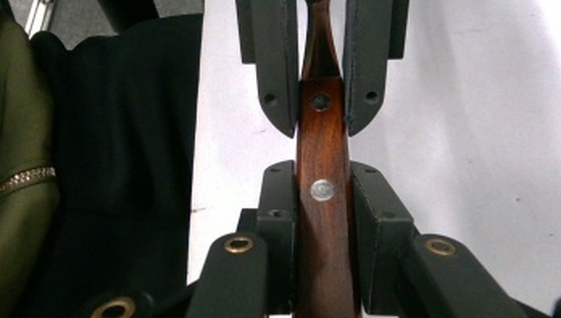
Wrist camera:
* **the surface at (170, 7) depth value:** 0.949 m
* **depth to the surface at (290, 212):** 0.066 m
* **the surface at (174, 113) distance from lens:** 0.245 m
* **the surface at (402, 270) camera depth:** 0.061 m
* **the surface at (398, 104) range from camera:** 0.155 m
